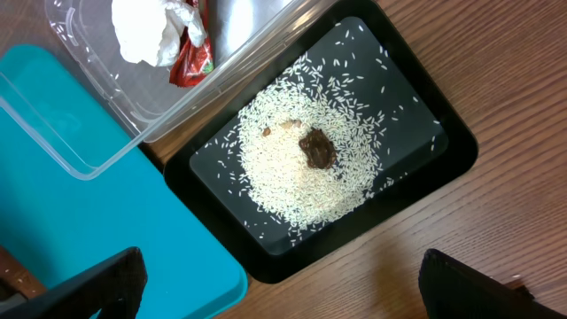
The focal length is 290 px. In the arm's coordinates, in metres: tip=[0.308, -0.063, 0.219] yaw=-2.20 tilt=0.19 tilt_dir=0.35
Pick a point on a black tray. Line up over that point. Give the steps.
Black tray: at (428, 167)
Where the gripper would land: (315, 124)
Offset right in the image ≈ 0.118 m
Offset up in the image ≈ -0.040 m
Image right, in the arm's axes = (cos(yaw), sin(yaw)) = (cos(-2.20), sin(-2.20)) = (-0.589, -0.808)
Image up, in the arm's axes = (-sin(yaw), cos(yaw)) = (0.808, -0.589)
Move = offset right * image right + offset up * image up = 0.118 * (-0.589, -0.808) + (-0.040) * (0.808, -0.589) = (-0.102, -0.072) m
Goal = tip + move = (0.308, -0.063) + (-0.102, -0.072) = (0.206, -0.135) m
Length of the move = sqrt((-0.102)^2 + (-0.072)^2) = 0.125 m
Already lined up (within 0.02 m)? 0.125 >= 0.02, so no
